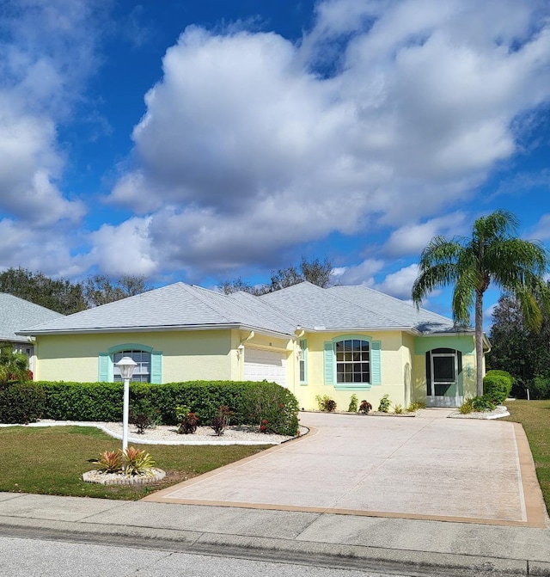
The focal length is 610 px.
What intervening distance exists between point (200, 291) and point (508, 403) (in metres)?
16.4

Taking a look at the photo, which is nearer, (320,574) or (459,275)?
(320,574)

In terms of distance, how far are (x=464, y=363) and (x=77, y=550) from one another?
21880mm

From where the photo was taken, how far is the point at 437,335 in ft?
84.0

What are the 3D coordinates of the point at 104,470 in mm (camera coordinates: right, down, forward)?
(-2851, 3045, 10117)

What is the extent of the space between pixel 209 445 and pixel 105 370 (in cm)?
729

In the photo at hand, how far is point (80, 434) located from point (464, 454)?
9.23 meters

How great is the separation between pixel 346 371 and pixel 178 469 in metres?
14.2

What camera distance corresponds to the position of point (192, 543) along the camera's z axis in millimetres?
6703

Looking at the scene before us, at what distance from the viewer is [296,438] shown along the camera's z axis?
1511 cm

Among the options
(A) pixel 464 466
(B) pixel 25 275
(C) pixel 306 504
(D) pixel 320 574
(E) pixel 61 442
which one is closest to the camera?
(D) pixel 320 574

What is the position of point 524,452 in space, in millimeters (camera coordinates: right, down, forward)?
(5367, 3529, 13016)

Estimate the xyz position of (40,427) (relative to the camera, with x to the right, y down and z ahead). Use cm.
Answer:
(-641, 381, 1656)

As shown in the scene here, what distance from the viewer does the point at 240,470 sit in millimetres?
10953

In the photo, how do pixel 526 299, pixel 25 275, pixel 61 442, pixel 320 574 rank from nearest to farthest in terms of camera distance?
pixel 320 574 → pixel 61 442 → pixel 526 299 → pixel 25 275

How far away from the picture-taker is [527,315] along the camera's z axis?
75.5 ft

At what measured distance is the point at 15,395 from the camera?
57.3 ft

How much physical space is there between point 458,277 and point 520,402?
39.0 feet

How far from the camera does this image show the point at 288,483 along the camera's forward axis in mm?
9844

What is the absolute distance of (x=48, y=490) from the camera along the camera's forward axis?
30.1 feet

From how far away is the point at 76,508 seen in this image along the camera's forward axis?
26.7ft

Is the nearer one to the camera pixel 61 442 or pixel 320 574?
pixel 320 574

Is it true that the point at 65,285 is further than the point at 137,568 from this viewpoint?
Yes
